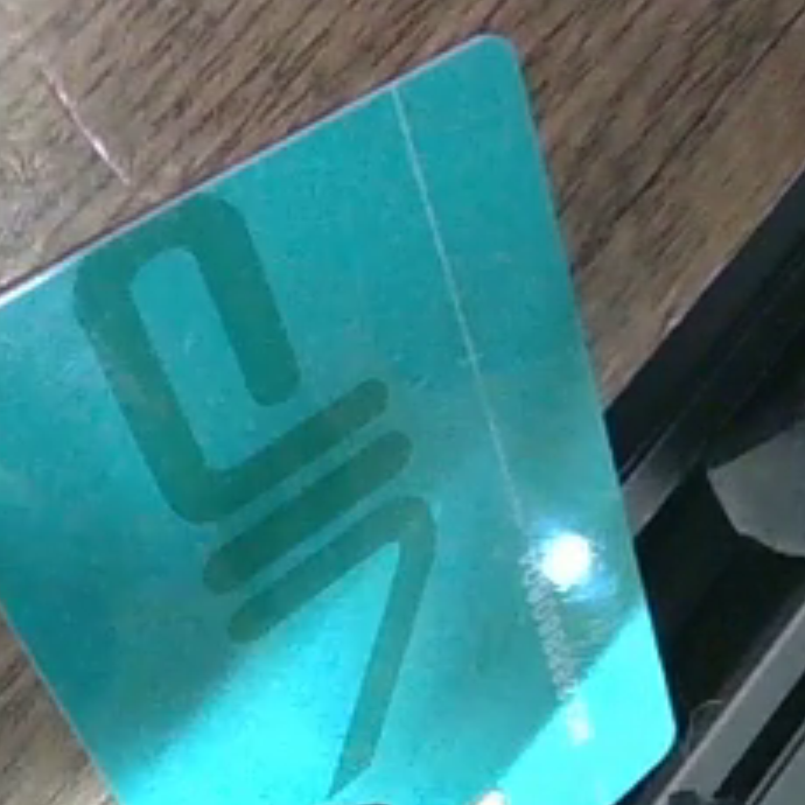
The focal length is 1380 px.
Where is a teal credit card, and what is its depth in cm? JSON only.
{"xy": [267, 463], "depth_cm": 10.6}
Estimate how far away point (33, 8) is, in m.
0.084
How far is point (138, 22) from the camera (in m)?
0.089
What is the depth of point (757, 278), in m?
0.146
